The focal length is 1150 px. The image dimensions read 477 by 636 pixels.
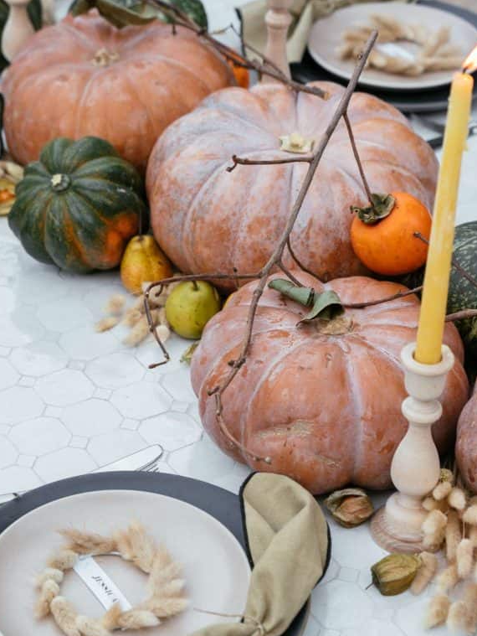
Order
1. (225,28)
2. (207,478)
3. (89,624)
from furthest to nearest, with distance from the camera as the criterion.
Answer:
(225,28), (207,478), (89,624)

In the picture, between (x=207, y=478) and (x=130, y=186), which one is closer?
(x=207, y=478)

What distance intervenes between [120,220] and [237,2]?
90cm

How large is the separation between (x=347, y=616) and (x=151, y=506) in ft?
0.75

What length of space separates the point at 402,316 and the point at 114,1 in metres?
0.90

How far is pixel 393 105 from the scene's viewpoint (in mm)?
1906

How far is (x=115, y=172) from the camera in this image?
1.57 metres

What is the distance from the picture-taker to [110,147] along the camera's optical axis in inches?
63.3

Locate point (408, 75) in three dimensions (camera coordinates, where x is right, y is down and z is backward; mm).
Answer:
(285, -406, -1948)

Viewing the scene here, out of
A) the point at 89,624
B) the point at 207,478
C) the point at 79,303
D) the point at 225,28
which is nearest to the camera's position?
the point at 89,624

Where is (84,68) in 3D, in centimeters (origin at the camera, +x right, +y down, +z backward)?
(-23, -38, -173)

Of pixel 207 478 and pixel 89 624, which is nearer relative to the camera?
pixel 89 624

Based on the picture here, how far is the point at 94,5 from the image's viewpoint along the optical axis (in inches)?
70.3

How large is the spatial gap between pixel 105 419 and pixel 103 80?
572mm

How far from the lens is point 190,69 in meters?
1.74

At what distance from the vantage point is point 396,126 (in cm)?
153

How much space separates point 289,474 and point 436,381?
22 cm

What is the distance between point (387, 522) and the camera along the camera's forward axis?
1195 mm

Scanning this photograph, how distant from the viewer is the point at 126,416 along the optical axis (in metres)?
1.38

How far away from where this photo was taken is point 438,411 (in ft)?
3.65

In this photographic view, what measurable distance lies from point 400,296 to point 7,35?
3.22 ft

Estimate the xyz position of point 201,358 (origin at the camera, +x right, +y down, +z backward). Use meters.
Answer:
(-0.04, 0.05, -1.30)

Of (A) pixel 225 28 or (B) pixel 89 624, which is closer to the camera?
(B) pixel 89 624
